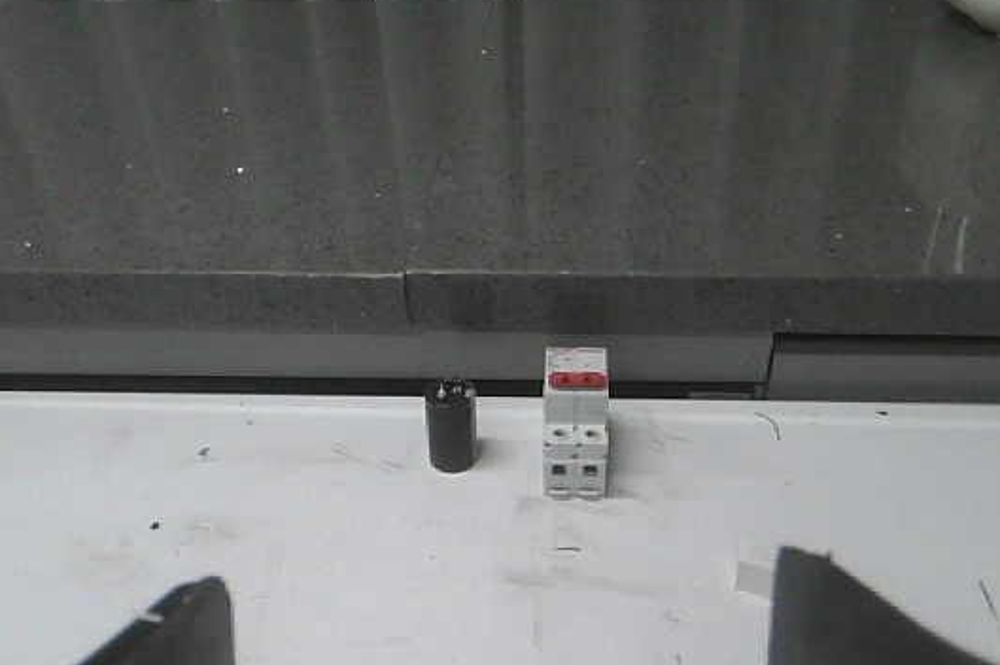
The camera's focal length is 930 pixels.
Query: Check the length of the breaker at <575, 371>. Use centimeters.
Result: Approx. 8.3 cm
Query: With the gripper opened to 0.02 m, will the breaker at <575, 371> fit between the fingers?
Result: Nope
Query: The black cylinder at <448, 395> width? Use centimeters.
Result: Approx. 2.7 cm
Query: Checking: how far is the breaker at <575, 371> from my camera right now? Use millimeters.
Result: Approx. 508 mm
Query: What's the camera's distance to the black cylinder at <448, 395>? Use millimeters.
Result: Approx. 528 mm
